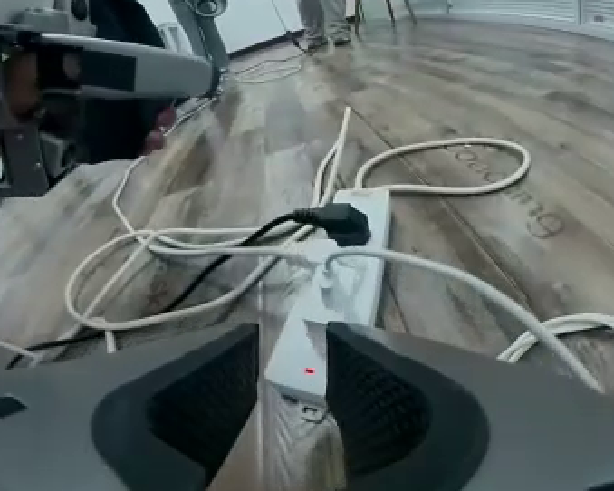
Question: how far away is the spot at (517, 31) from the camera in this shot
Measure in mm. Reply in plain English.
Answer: Seen from the camera, the spot at (517, 31) lies at a depth of 835 millimetres.

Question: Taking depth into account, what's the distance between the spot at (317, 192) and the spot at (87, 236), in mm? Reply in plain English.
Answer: The 3D distance between the spot at (317, 192) and the spot at (87, 236) comes to 439 millimetres.

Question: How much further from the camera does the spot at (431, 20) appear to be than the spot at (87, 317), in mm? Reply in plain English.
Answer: The difference in camera distance, the spot at (431, 20) minus the spot at (87, 317), is 1265 millimetres.

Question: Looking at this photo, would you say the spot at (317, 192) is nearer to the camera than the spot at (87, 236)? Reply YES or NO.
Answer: YES

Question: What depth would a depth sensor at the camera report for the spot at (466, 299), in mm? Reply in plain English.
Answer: The camera sees the spot at (466, 299) at a depth of 198 millimetres.

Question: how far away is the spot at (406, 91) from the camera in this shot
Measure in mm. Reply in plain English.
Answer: The spot at (406, 91) appears at a camera distance of 549 millimetres.

